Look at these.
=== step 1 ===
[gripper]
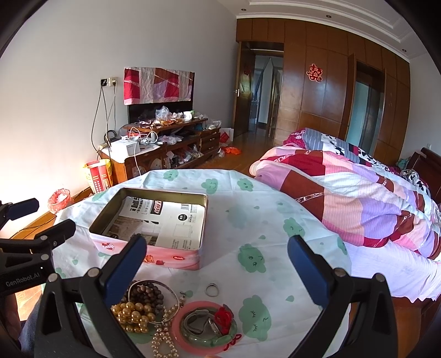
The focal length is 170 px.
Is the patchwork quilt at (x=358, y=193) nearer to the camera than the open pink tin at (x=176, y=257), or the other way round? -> The open pink tin
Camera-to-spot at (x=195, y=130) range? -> 1.85 m
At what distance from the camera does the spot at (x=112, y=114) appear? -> 1.23 m
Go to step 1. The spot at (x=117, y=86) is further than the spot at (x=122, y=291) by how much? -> 1.08 m
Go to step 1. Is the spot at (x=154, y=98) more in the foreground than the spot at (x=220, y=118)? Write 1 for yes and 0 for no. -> 1
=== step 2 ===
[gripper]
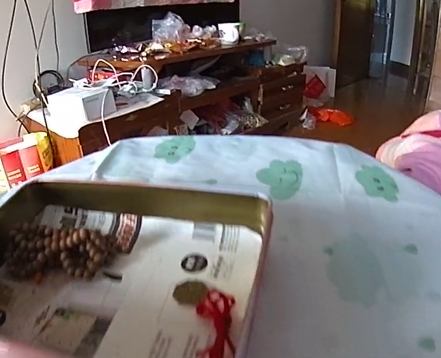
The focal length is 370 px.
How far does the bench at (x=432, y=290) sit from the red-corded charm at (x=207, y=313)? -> 0.16 m
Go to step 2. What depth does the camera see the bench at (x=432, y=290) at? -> 0.22 m
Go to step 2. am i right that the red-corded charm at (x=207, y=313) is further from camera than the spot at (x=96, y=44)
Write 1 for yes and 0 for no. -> 0
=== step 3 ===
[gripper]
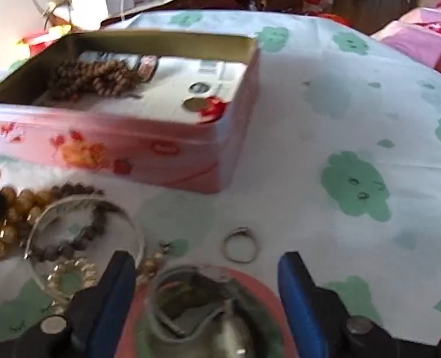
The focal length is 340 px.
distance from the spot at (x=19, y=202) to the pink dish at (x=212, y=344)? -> 0.14 m
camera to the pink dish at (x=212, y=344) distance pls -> 0.11 m
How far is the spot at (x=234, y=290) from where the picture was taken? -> 0.13 m
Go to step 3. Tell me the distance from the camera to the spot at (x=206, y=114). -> 0.26 m
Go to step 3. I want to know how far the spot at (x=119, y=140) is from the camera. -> 0.19 m
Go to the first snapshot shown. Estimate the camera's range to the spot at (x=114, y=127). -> 1.31 m
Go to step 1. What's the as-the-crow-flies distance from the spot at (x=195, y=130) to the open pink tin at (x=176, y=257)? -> 1.80 m
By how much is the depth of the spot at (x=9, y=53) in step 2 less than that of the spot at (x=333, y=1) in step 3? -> 1.46 m
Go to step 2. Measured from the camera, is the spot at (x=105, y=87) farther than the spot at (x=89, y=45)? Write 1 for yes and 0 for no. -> 0
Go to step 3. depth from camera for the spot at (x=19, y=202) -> 0.17 m
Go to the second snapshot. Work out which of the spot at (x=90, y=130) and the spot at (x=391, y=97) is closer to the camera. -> The spot at (x=90, y=130)
